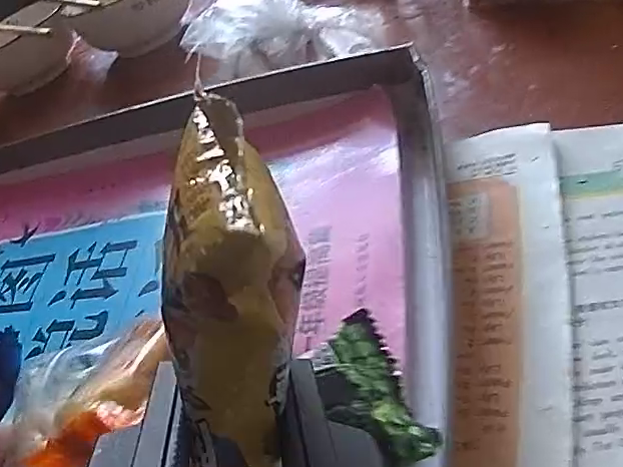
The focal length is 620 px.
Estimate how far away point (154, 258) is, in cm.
26.9
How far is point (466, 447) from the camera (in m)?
0.166
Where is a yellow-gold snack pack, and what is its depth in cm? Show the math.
Position in the image: (230, 302)
Edge pixels: (163, 331), (293, 331)
Size in the image = 293 - 163 = 130 px
Physical size ≈ 2.0 cm
Distance from the camera = focal length * physical size / size in the image = 620 * 2.0 / 130 = 9.5 cm
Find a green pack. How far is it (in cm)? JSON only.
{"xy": [376, 392], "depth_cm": 16.3}
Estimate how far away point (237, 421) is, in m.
0.099
